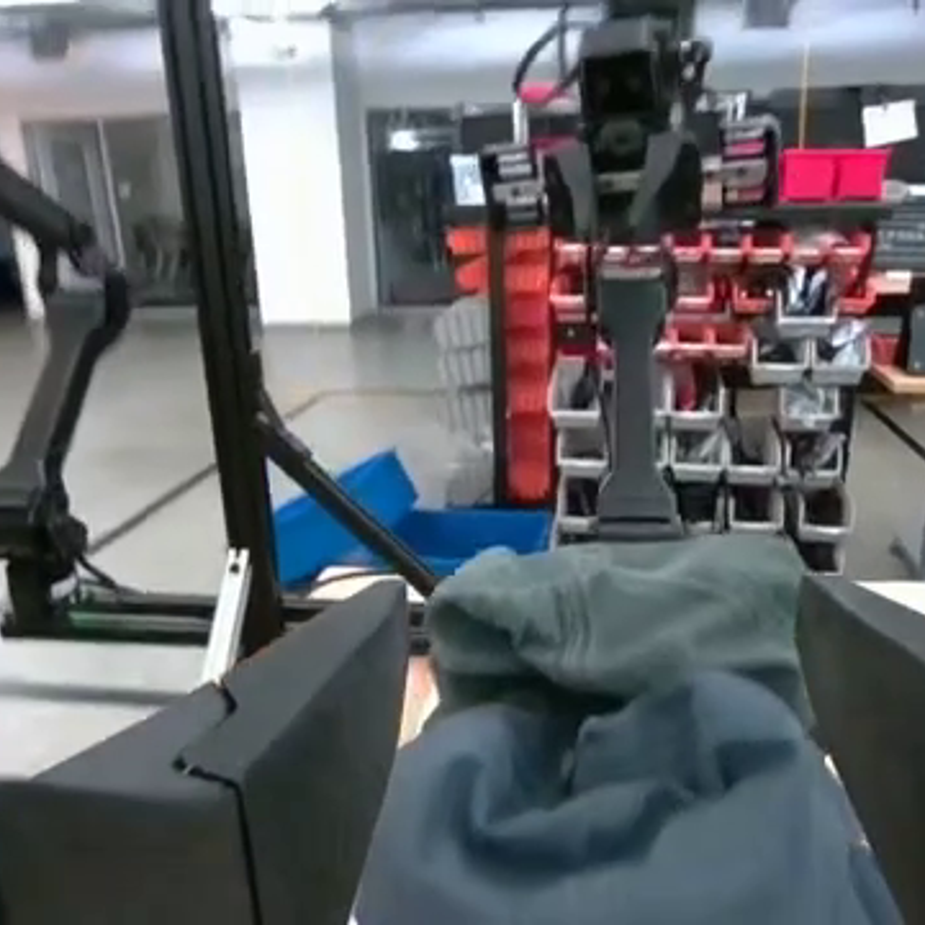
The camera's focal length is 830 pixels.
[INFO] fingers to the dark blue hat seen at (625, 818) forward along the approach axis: 10.9 centimeters.
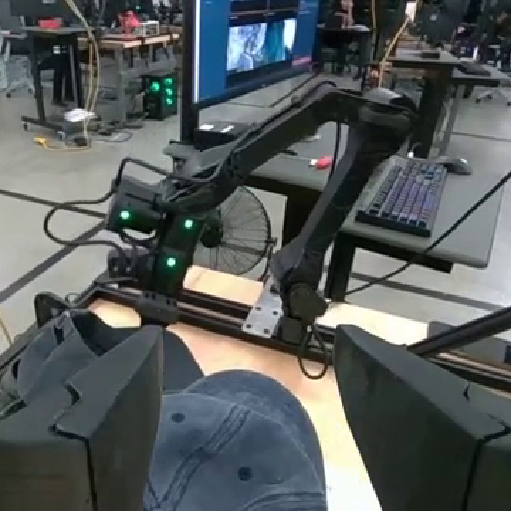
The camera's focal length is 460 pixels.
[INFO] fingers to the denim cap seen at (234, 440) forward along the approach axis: 16.1 centimeters.
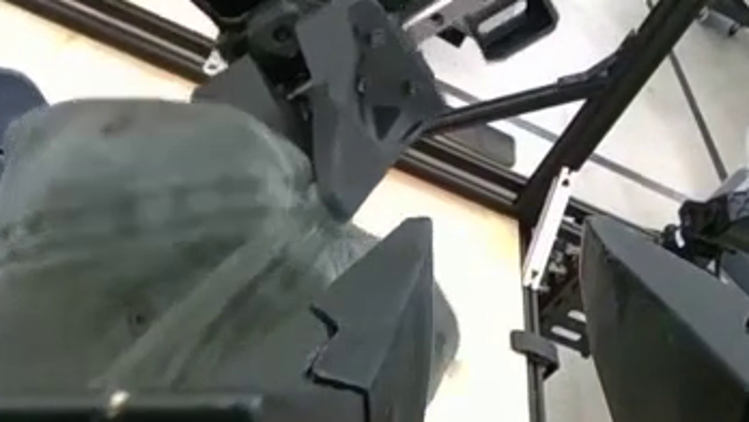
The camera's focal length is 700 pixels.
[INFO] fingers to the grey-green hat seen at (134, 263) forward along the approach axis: 5.1 centimeters.
